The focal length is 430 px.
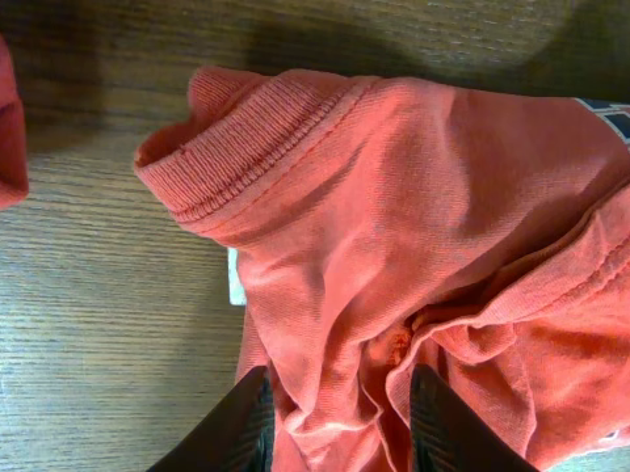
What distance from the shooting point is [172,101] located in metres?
0.125

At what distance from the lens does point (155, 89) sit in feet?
0.406

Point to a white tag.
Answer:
(234, 278)

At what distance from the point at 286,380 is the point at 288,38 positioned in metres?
0.100

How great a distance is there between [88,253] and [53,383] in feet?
0.167

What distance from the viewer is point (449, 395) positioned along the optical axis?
0.075 meters

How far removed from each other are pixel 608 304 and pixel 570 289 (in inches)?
0.88

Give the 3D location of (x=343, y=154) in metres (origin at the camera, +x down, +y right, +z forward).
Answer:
(-0.021, 0.007, 0.109)

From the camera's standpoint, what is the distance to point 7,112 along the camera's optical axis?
0.369 feet

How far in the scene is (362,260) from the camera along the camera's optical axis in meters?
0.120

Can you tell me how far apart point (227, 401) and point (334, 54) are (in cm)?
10.0

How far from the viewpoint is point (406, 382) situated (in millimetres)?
138

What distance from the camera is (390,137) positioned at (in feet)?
0.368

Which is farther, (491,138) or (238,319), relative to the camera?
(238,319)

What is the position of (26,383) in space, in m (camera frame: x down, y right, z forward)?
(0.050, -0.097, 0.150)

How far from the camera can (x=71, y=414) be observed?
0.157 m

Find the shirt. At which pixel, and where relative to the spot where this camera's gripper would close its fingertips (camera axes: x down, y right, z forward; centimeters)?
(450, 197), offset (-4.5, 3.3, 2.4)

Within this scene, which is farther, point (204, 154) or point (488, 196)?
point (488, 196)
